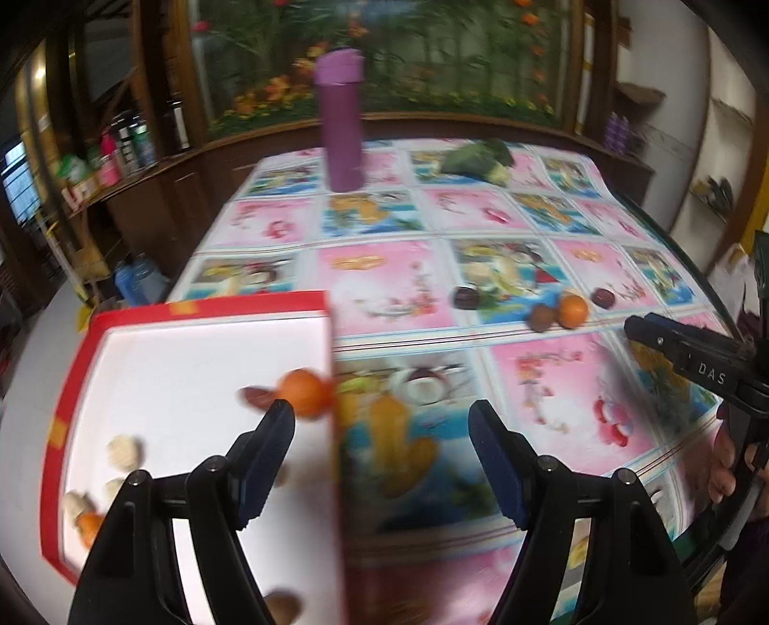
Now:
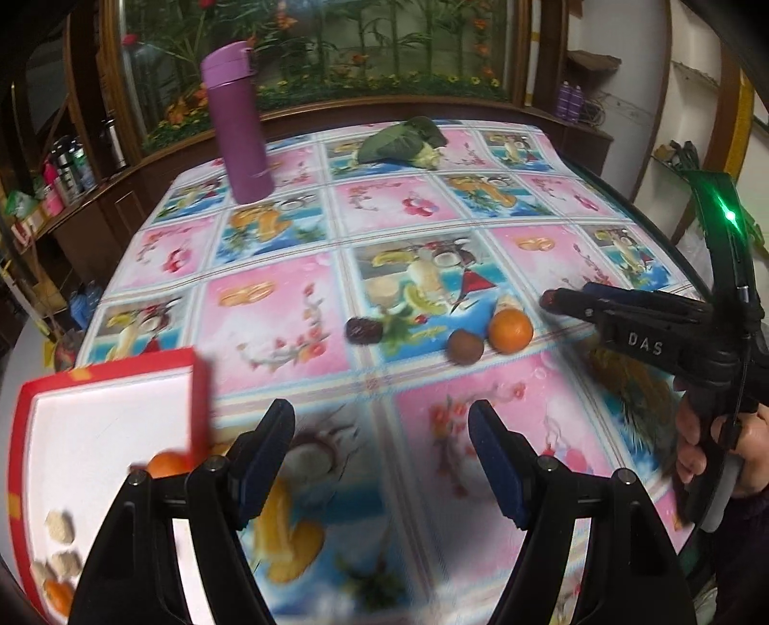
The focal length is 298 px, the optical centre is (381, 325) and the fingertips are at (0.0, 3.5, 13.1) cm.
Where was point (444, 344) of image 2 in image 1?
[525, 316]
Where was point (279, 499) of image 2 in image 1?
[399, 420]
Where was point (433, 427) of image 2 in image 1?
[519, 371]
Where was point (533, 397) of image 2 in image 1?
[587, 362]
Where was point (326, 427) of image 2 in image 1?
[440, 364]
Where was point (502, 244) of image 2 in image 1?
[562, 253]
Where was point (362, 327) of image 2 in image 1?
[467, 294]
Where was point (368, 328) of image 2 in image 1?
[472, 295]
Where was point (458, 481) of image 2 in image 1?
[539, 413]
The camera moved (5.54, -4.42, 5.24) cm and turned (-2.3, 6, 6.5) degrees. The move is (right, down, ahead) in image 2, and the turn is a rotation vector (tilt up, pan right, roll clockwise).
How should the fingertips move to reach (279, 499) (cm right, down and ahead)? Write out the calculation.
In image 1: (399, 420)
Lens distortion: too large to triangulate
Depth by eye ≈ 14.0 cm
Right of the camera ≈ -5.7 cm
Down from the camera ≈ 9.8 cm
Offset = (right, down, depth) - fingertips = (-5.7, 9.8, 14.0) - (0.0, 3.5, 13.1) = (-5.7, 6.3, 0.9) cm
If I closed now, would that point be between the fingertips? no
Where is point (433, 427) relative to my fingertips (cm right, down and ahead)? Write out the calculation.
In image 1: (519, 371)
Lens distortion: small
With the camera's turn undone = (519, 371) rotated by (2.3, -6, -6.5) degrees = (486, 344)
Disparity in y = 344 - 427 = -83 px
Pixels from centre = 344 - 325 = 19 px
Depth = (focal length · move down - pixels from centre · move ahead) / disparity = (298 · (-4.42) - 19 · 5.24) / (-83) = (-1317.16 - 99.56) / (-83) = -1416.72 / (-83) = 17.1 cm
Right of the camera ≈ 3.1 cm
Down from the camera ≈ 6.1 cm
Offset = (right, down, depth) - fingertips = (3.1, 6.1, 17.1) - (0.0, 3.5, 13.1) = (3.1, 2.6, 4.0) cm
If I closed now, would that point be between the fingertips? no
